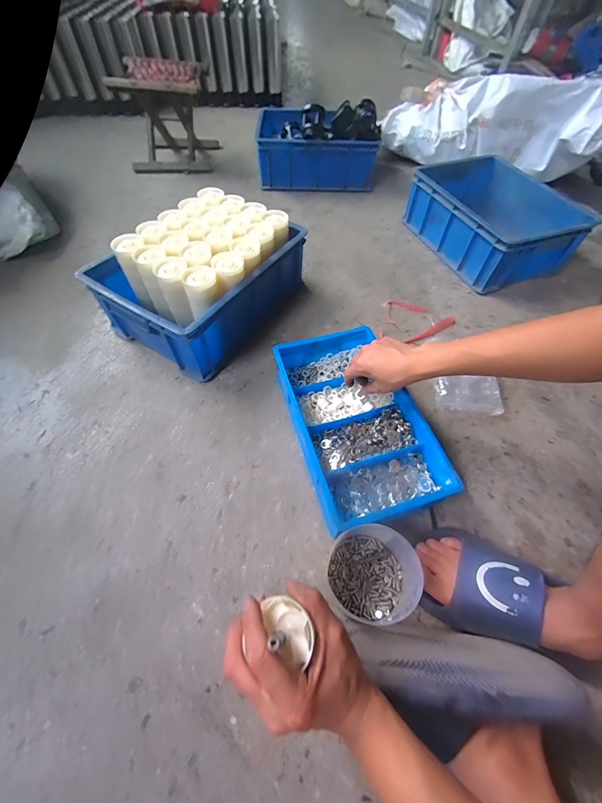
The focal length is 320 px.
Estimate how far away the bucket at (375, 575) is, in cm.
44.1
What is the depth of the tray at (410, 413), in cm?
56.7
